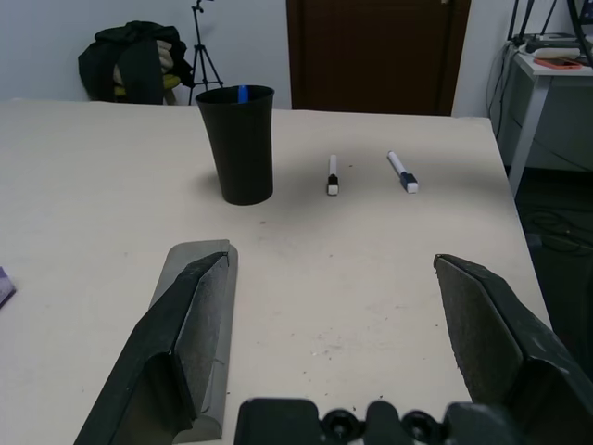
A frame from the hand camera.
Looking through the camera, the surface at (275, 270) is about 31.4 cm away.
The estimated depth of the surface at (227, 77) from the camera is 221.0 cm.
The camera is separated from the surface at (154, 371) by 7.4 cm.
The camera is separated from the surface at (143, 401) by 6.9 cm.
From where the picture was taken, the surface at (543, 360) is about 6.9 cm away.
Comparing the surface at (585, 150) with the surface at (536, 41), the object at greater depth is the surface at (585, 150).
